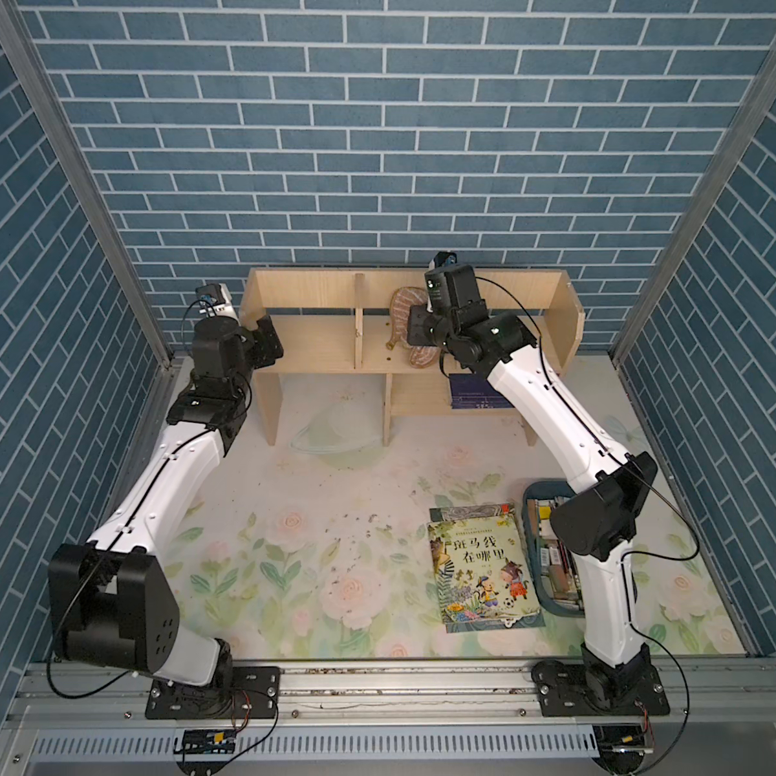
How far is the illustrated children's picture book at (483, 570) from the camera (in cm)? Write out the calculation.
Edges: (435, 578), (531, 562)
Physical size ≈ 17.8 cm
Size in pixels = √((531 − 435)² + (578 − 562)²) = 97 px
Focal length ≈ 480 px
Distance from the camera = focal length × physical size ÷ size in pixels = 480 × 17.8 ÷ 97 = 88.1 cm
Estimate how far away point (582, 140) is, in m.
0.864
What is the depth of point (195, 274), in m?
1.075
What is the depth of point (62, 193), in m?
0.870
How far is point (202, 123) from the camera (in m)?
0.840
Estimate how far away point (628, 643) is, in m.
0.636
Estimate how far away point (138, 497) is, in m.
0.482
